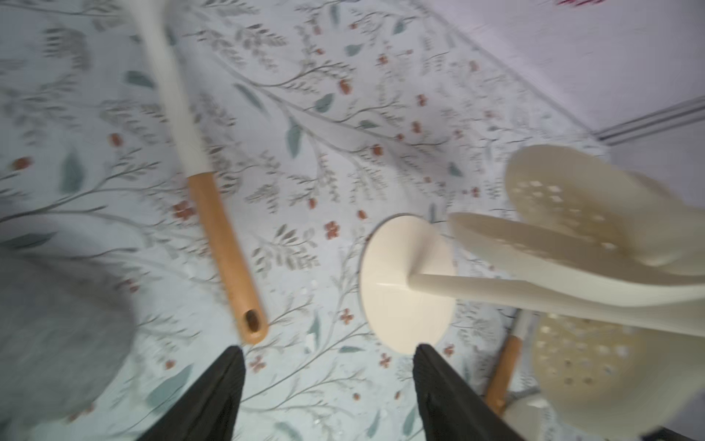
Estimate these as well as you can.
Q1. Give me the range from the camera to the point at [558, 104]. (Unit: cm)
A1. Approx. 47.8 centimeters

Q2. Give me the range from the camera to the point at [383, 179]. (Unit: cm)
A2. Approx. 27.7 centimeters

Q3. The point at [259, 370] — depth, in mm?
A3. Approx. 199 millimeters

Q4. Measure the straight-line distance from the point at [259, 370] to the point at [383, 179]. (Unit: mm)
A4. Approx. 209 millimeters

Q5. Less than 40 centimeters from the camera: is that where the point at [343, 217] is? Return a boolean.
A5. True

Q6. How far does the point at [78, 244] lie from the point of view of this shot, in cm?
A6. Approx. 16.3 centimeters

